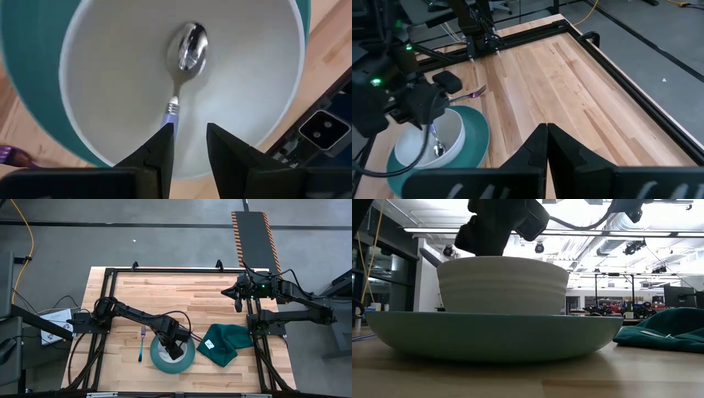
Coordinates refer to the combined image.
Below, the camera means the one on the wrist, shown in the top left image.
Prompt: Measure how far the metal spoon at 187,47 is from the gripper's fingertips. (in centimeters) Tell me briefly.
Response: 7.9 cm from the fingertips.

